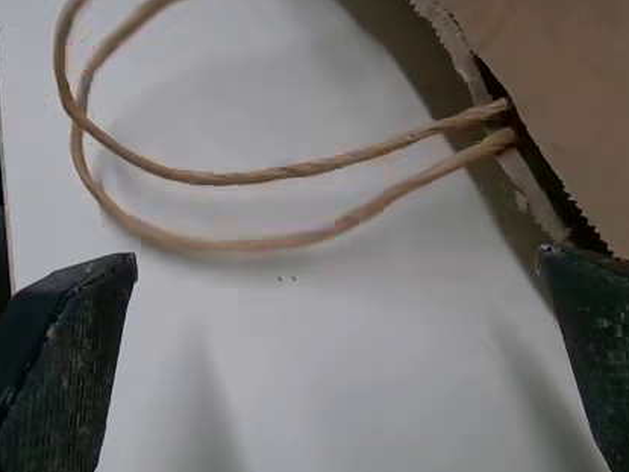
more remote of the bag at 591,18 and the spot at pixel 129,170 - The spot at pixel 129,170
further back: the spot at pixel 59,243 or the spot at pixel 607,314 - The spot at pixel 59,243
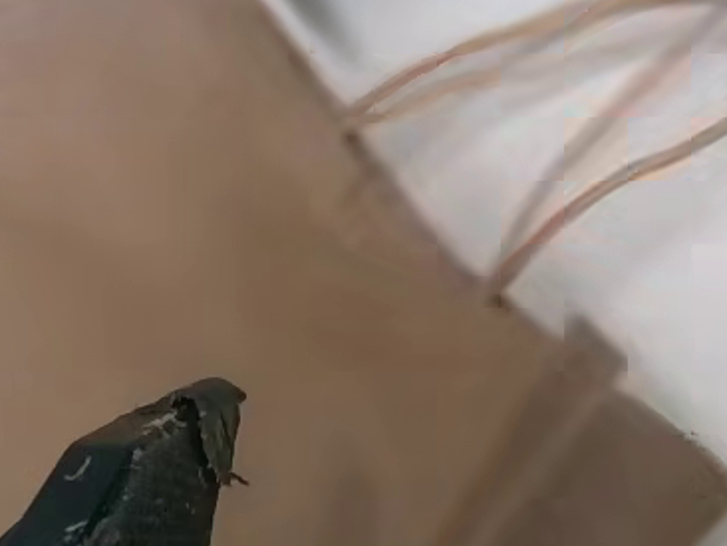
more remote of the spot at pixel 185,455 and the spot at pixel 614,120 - The spot at pixel 614,120
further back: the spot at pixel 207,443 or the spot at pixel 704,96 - The spot at pixel 704,96
